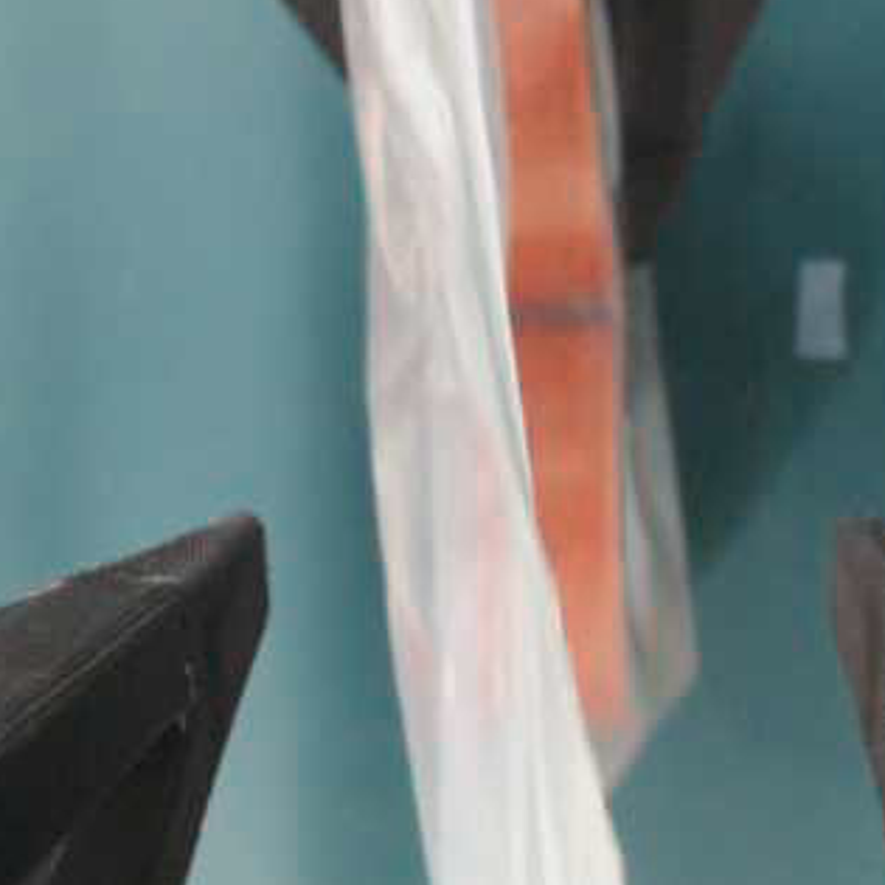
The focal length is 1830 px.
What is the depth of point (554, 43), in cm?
23.3
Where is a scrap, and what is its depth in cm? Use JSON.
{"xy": [816, 310], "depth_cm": 34.6}
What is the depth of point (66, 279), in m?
0.35
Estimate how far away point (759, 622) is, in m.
0.35
